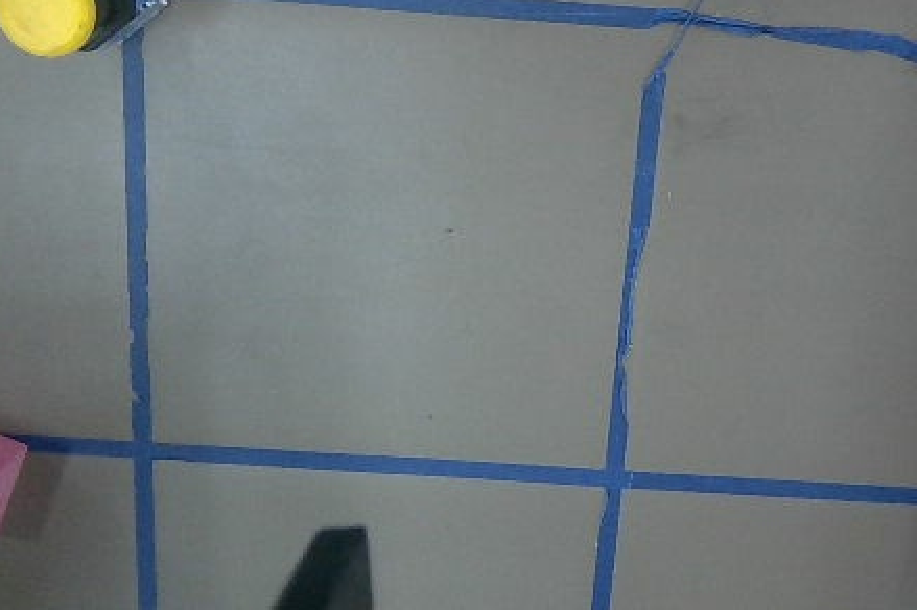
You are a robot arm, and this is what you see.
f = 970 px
[request] Left or right: which way must the jaws travel to line up with the button at pixel 55,5?
[reply] The button at pixel 55,5? left.
[request] Still short of the button at pixel 55,5 after the jaws advance 10 cm straight ahead? Write 1 for yes and 0 for no.
[reply] 1
[request] gripper cam: up or down to line up with the button at pixel 55,5?
[reply] The gripper should go up.
